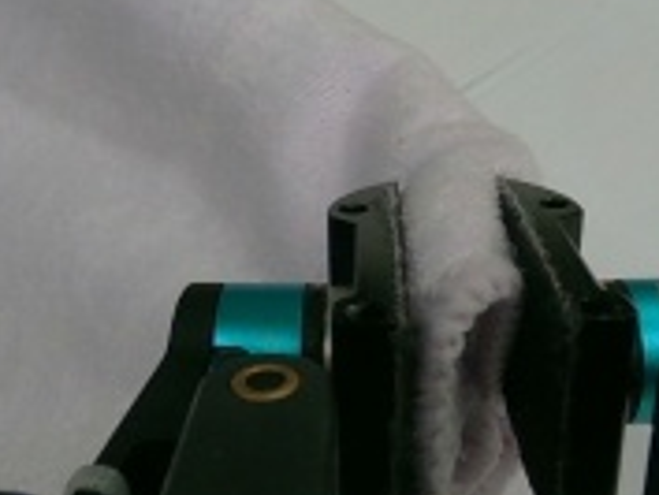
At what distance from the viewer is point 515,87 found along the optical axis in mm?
219

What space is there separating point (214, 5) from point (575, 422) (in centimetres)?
13.2

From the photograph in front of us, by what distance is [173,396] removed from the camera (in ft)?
0.245

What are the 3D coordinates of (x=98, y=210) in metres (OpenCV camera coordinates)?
(-0.053, -0.009, 0.191)

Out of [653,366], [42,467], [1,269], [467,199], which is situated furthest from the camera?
[1,269]

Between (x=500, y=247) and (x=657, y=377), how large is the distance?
0.94 inches

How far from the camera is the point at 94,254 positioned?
18.7 cm

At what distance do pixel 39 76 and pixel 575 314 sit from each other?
0.561 ft

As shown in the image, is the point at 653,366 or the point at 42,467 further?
the point at 42,467

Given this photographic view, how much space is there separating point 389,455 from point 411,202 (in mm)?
41

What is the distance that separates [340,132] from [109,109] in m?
0.066

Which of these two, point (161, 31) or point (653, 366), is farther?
point (161, 31)

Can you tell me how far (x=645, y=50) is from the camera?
0.736 feet

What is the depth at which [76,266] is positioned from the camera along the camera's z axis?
18.7 centimetres

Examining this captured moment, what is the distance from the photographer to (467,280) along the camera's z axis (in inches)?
3.53

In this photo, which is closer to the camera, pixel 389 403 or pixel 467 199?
pixel 389 403

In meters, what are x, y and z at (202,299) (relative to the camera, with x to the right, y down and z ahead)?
(-0.013, 0.005, 0.084)

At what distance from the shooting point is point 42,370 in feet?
0.582

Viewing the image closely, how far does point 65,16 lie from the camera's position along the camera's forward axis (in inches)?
7.99

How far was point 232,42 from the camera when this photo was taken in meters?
0.174

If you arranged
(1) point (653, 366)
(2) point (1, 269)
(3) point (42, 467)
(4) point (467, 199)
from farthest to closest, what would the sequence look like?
(2) point (1, 269) > (3) point (42, 467) > (4) point (467, 199) > (1) point (653, 366)

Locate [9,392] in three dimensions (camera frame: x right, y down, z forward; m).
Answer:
(-0.068, 0.031, 0.177)

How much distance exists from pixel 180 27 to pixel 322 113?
42mm
